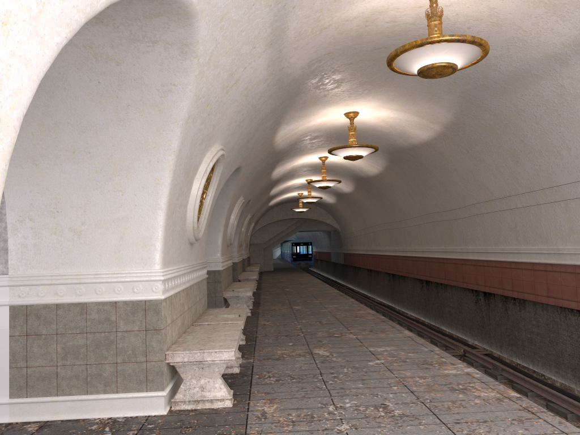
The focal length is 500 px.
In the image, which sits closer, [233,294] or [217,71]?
[217,71]

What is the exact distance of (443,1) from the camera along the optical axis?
5487mm

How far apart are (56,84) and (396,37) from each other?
4291 mm

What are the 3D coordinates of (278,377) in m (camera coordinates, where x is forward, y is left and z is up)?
(5.37, 0.12, -1.71)

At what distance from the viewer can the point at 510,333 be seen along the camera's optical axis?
9901 mm

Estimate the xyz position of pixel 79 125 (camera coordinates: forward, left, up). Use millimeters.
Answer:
(4042, 1693, 741)

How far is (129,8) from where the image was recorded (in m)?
2.99

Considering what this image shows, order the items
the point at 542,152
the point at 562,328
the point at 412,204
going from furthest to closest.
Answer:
the point at 412,204 > the point at 562,328 > the point at 542,152

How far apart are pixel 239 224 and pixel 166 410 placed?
39.3ft

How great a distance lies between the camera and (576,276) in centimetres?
759

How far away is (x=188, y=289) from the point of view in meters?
5.83

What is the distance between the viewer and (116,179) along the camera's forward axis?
169 inches

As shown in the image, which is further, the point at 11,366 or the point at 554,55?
the point at 554,55

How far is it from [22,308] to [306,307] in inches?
309

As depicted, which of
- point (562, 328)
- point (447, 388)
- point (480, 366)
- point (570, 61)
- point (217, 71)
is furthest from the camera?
point (480, 366)

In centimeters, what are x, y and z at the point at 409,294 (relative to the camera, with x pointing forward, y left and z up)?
(1678, -400, -258)

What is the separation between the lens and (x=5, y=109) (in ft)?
5.36

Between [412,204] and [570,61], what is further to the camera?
[412,204]

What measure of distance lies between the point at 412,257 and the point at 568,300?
26.9 ft

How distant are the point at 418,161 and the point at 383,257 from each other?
28.1ft

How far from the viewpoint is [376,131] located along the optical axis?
445 inches

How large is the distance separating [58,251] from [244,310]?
3.37 metres

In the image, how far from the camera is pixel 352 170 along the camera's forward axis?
16256 mm
